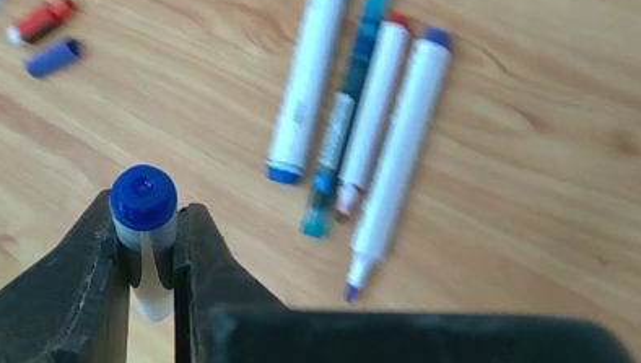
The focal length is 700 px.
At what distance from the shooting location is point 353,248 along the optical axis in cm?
28.3

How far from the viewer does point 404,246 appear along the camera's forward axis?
0.942 feet

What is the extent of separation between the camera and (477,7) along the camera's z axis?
28.6 cm

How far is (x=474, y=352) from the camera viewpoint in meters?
0.036

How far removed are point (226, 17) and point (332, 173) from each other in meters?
0.094

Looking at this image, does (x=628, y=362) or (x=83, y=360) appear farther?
(x=83, y=360)

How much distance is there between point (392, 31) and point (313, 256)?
0.319 feet

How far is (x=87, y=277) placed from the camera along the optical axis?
0.094m

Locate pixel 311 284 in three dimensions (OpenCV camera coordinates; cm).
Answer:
(-0.5, 4.2, 29.8)

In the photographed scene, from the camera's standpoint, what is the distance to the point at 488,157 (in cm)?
28.0

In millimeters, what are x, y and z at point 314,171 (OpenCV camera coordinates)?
(-4, -4, 302)

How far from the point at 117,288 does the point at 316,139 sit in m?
0.193

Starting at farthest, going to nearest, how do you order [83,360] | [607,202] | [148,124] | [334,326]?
[148,124] → [607,202] → [83,360] → [334,326]

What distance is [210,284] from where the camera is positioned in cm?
9.4

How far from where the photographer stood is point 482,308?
0.275 meters

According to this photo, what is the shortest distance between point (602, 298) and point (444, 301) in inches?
2.04

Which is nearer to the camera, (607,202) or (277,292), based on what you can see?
(607,202)

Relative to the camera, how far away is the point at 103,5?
350mm

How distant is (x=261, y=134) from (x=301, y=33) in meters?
0.048

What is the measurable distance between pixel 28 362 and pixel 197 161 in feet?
0.865

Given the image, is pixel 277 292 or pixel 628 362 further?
pixel 277 292

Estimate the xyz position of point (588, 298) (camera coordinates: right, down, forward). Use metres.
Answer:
(0.089, 0.039, 0.265)

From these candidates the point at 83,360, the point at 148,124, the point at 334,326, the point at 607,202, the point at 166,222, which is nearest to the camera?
the point at 334,326
